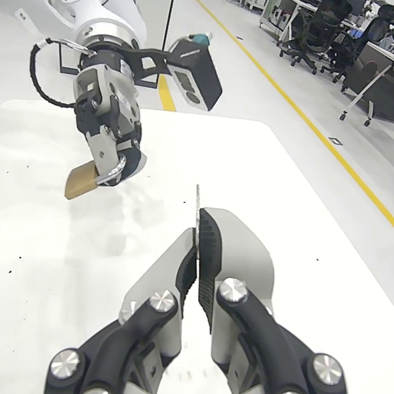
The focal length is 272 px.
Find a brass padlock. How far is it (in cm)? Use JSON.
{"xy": [79, 181], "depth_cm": 26.3}
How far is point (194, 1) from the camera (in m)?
4.585
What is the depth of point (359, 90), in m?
3.558
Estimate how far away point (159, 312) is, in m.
0.081
